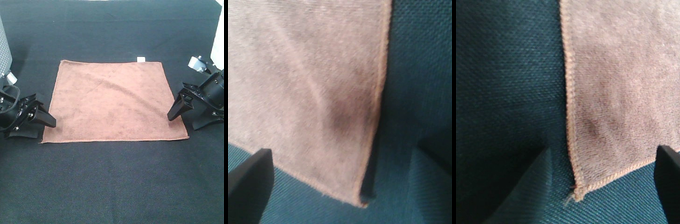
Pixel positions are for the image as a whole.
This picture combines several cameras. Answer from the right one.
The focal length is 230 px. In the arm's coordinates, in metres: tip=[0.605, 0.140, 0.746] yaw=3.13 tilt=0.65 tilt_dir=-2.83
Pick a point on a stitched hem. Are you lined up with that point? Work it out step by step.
Stitched hem: pixel (568, 93)
Going straight down, the gripper lands at: (582, 150)
Gap right in the picture ≈ -0.008 m
Gap up in the picture ≈ 0.034 m
Picture right, in the arm's axes = (cos(yaw), sin(yaw)) = (cos(3.13), sin(3.13)) = (-1.000, 0.012)
Picture up, in the arm's axes = (-sin(yaw), cos(yaw)) = (-0.012, -1.000)
Move = gap right * picture right + gap up * picture up = -0.008 * (-1.000, 0.012) + 0.034 * (-0.012, -1.000) = (0.008, -0.034) m
Target = tip + move = (0.605, 0.140) + (0.008, -0.034) = (0.613, 0.106) m
Length of the move = sqrt(0.008^2 + (-0.034)^2) = 0.035 m
Lined up (within 0.02 m)? 0.035 >= 0.02, so no
